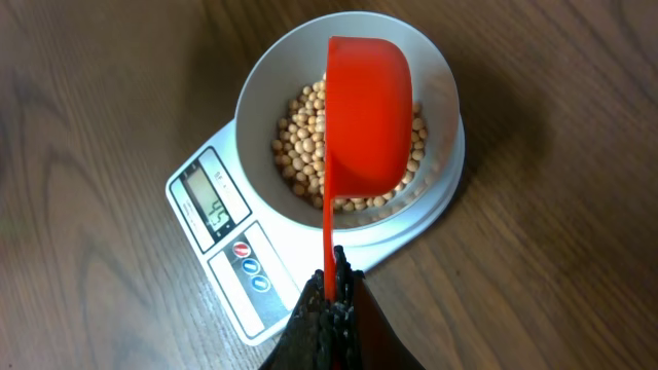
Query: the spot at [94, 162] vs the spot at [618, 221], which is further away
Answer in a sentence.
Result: That's the spot at [94, 162].
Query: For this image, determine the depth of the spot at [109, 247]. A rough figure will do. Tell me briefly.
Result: Roughly 30 centimetres from the viewpoint.
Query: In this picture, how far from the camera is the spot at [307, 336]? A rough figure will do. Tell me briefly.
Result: 7 centimetres.
